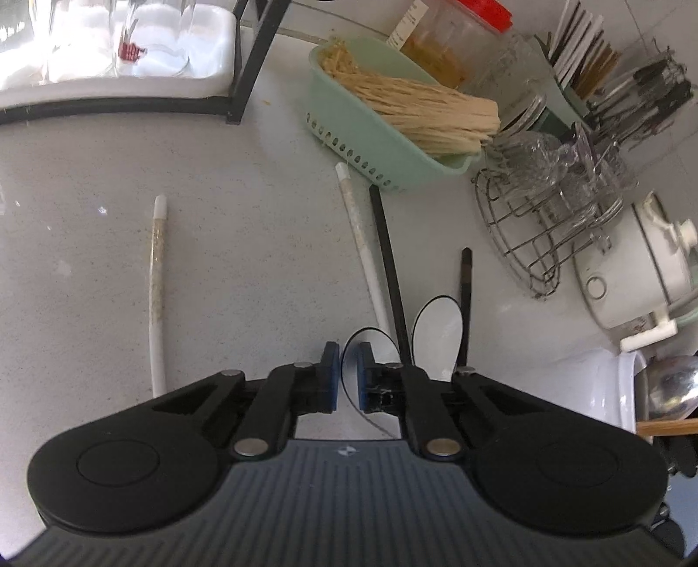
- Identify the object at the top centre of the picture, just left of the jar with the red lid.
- It is a light green plastic basket holding a bundle of thin, pale tan sticks or strands.
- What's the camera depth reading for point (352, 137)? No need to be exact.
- roughly 21 centimetres
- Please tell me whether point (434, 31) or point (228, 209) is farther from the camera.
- point (434, 31)
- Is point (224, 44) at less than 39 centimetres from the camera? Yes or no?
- yes
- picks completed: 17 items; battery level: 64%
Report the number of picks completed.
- 17 items
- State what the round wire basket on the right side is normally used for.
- Holding or draining kitchen items
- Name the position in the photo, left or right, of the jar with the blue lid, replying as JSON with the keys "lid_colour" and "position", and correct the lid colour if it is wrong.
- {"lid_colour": "red, not blue", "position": "right of centre, at the top"}
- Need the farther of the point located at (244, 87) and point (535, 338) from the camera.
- point (535, 338)
